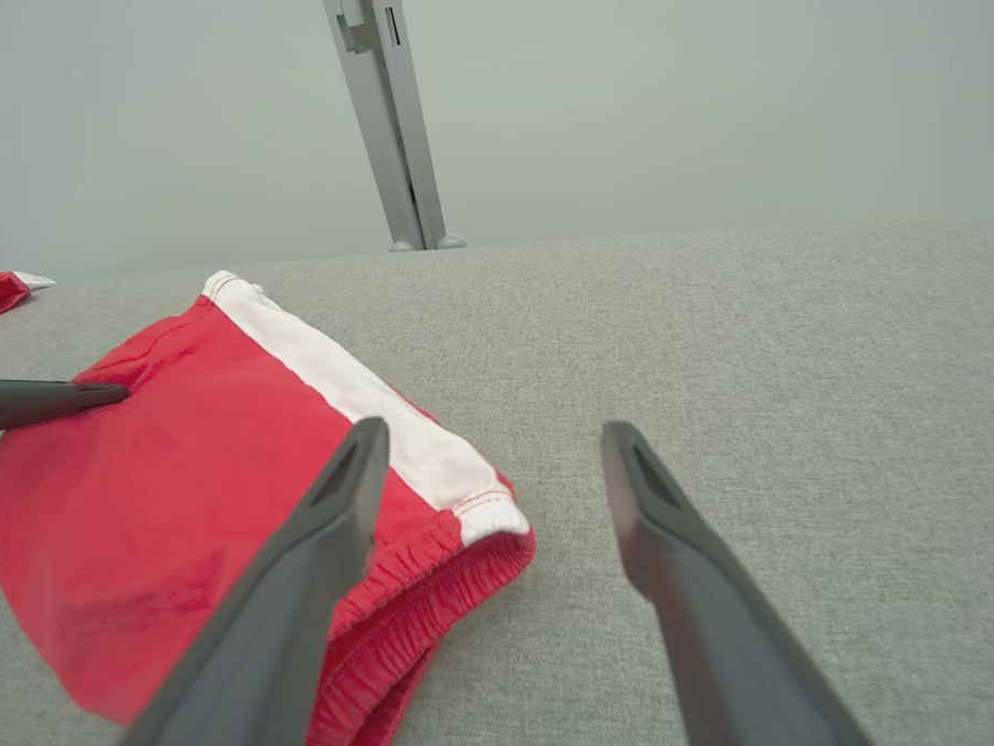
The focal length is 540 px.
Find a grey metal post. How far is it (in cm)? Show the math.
Position in the image: (389, 120)
Edges: (361, 131), (422, 116)
Apparent span = √((422 - 361)² + (131 - 116)²) = 63 px
True span ≈ 7.8 cm
Distance from the camera = focal length · true span / apparent span = 540 · 7.8 / 63 = 66.9 cm
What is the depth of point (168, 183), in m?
0.711
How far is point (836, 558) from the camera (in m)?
0.191
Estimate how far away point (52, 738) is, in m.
0.186
